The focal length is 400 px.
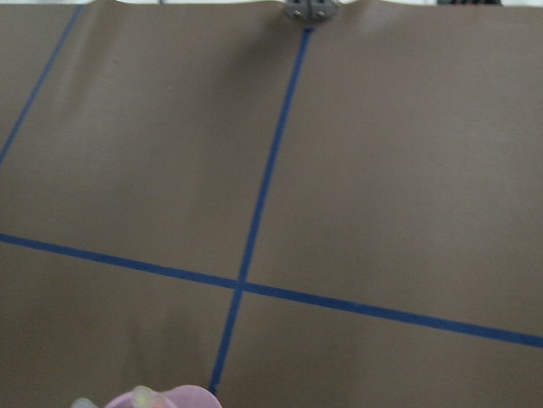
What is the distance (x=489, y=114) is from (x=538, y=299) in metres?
0.201

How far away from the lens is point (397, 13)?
1.690 feet

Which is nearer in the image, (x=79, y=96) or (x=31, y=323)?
(x=31, y=323)

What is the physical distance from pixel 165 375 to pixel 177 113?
322mm

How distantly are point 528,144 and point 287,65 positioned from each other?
29.7cm

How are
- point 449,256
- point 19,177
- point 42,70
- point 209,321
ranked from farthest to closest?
point 42,70
point 19,177
point 209,321
point 449,256

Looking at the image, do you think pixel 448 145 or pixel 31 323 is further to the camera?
pixel 31 323

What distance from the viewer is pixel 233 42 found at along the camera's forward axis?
0.556 metres

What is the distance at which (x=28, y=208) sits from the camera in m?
0.530

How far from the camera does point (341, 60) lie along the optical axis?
0.508 meters

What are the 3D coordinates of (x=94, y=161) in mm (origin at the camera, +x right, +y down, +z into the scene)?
(-238, -58, 535)

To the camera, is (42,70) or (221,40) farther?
(42,70)

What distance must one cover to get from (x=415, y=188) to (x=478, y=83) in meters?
0.149

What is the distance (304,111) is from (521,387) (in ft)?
1.177

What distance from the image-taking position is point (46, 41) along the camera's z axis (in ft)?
2.103

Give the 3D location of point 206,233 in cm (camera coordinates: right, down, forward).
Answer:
(-7.5, 3.5, 46.4)

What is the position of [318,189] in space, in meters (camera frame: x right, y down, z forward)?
(0.053, -0.016, 0.454)

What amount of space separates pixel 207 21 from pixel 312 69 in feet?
0.615

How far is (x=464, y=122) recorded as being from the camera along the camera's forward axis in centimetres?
44.5

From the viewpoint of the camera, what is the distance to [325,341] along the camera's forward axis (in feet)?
1.303

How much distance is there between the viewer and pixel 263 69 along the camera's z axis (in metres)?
0.528

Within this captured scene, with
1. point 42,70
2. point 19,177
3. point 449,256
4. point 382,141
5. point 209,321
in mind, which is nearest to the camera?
point 449,256

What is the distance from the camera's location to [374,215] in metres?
0.430
